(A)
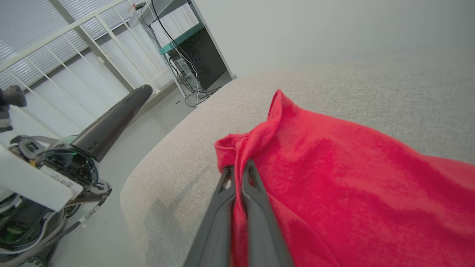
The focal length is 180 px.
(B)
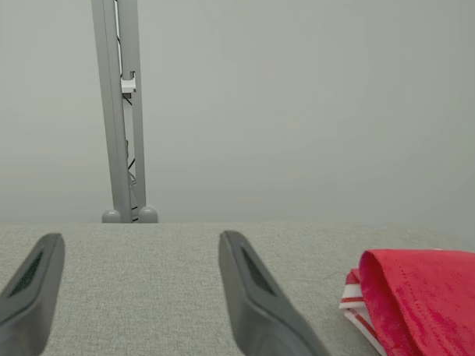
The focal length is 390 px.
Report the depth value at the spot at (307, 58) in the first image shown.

70.0 centimetres

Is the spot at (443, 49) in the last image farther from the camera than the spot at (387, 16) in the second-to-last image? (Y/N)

Y

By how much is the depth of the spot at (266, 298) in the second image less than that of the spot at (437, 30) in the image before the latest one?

32.5 centimetres

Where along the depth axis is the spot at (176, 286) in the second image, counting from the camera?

33.8 centimetres

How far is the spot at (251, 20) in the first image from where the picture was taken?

74.4 centimetres

